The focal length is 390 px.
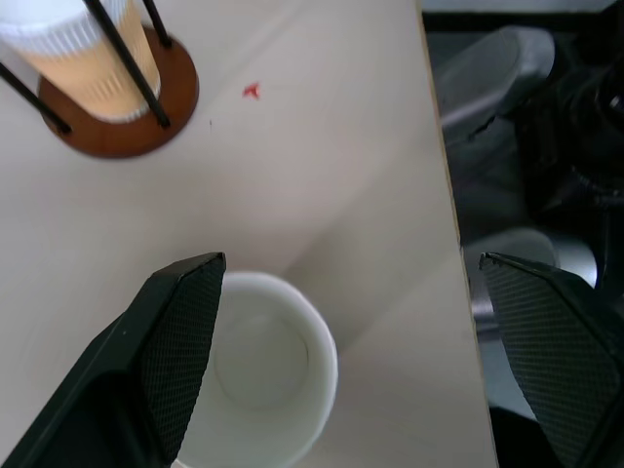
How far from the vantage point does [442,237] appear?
254 mm

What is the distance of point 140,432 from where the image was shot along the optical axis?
63 millimetres

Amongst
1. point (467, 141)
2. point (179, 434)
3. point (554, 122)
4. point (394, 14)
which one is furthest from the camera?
point (467, 141)

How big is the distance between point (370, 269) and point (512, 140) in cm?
32.6

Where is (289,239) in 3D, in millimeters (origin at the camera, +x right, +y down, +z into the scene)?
(-15, 3, 249)

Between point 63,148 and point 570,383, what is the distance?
30.1cm

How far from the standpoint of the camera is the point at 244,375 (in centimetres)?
22.6

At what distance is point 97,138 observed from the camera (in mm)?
253

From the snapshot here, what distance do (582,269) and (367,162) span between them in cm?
24.9

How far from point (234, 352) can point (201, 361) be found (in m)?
0.153

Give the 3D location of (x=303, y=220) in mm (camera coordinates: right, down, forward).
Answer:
(-5, -9, 252)

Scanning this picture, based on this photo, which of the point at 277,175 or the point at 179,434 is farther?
the point at 277,175

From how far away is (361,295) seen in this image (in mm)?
242

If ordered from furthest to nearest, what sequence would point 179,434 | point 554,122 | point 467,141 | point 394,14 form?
point 467,141, point 554,122, point 394,14, point 179,434

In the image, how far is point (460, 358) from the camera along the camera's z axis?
236 mm

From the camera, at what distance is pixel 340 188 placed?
0.258m

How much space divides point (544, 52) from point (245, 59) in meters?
0.334

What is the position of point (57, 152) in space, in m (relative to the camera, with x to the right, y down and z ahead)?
(-0.174, -0.057, 0.259)

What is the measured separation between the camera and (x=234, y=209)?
0.829 ft

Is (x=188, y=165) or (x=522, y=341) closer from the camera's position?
(x=522, y=341)

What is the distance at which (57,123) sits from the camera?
242 millimetres

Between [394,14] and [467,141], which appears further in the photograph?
[467,141]

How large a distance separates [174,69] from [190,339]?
0.243 meters
